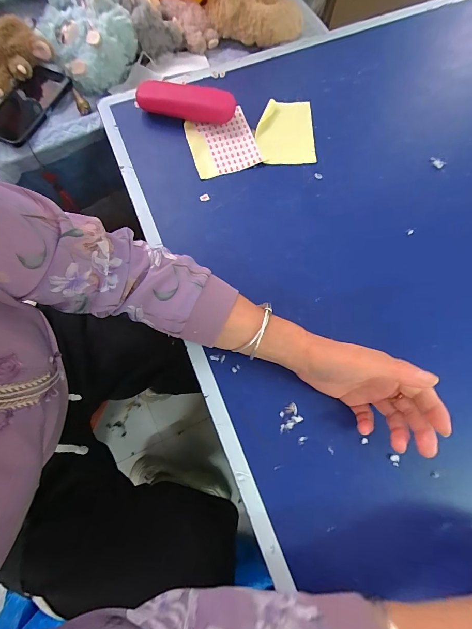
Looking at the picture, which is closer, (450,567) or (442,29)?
(450,567)

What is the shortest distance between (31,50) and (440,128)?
0.68 metres

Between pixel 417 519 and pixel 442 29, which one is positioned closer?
pixel 417 519

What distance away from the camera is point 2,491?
0.26 meters

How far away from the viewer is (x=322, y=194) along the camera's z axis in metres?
0.45

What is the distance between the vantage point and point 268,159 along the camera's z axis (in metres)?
0.47

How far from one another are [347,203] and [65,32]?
523 mm

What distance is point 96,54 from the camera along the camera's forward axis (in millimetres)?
472

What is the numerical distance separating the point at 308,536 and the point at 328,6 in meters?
1.61

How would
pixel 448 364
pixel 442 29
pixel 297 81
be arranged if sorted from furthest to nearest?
pixel 442 29
pixel 297 81
pixel 448 364

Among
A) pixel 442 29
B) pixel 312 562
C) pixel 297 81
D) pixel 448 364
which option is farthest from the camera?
pixel 442 29

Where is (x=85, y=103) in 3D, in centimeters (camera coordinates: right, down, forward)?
(-25.3, -35.2, 49.8)

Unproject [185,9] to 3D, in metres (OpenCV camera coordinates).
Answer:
(-0.088, -0.525, 0.522)

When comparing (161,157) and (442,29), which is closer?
(161,157)

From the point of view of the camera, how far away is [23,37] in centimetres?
47.4

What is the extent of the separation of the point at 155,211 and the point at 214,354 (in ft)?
0.72

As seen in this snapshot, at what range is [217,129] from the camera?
1.553ft

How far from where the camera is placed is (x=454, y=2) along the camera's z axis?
585 mm

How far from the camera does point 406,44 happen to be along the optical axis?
1.806ft

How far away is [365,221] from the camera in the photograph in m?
0.44

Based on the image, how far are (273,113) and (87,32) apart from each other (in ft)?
1.04

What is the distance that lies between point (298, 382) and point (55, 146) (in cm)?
53.0

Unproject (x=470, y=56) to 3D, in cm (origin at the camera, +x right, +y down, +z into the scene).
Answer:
(40.7, -45.1, 55.6)
